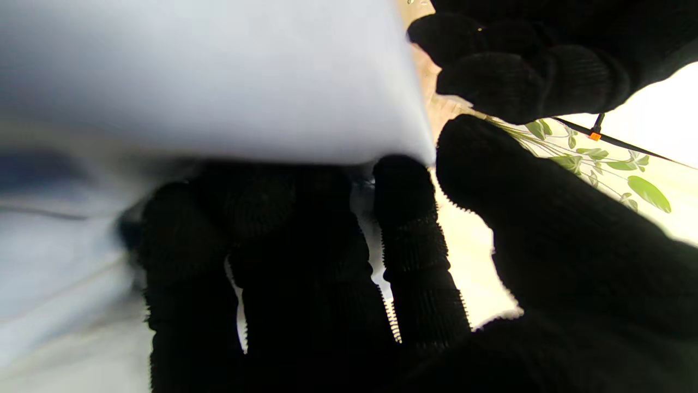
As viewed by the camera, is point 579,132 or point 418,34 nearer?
point 418,34

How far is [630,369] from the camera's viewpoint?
0.133 ft

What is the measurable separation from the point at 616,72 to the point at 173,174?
149 millimetres

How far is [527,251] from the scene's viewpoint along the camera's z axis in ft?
0.198

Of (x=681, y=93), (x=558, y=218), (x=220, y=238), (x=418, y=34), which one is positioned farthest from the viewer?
(x=681, y=93)

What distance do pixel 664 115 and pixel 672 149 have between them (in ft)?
0.322

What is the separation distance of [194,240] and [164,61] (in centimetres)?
5.2

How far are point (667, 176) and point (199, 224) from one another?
3.288 ft

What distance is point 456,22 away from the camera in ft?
0.370

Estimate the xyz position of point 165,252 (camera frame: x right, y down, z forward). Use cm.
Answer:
(-4.9, 1.5, 7.7)

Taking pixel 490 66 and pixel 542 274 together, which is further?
pixel 490 66

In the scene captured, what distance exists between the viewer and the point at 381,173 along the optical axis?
0.106 metres

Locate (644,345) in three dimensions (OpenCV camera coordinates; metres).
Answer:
(0.043, 0.022, 0.043)

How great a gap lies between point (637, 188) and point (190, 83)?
887 mm

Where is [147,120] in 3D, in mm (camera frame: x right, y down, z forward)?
(-60, -22, 86)

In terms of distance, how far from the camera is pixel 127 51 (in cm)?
8.1

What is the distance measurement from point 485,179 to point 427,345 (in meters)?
0.050

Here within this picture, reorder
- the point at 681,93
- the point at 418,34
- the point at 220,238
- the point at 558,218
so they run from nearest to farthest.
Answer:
the point at 558,218 → the point at 220,238 → the point at 418,34 → the point at 681,93

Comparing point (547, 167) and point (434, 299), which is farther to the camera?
point (434, 299)

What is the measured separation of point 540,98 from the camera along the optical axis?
0.329 feet

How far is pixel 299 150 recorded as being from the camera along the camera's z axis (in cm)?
10.5

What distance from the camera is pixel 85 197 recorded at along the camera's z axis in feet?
0.293

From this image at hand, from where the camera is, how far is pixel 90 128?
8.2cm
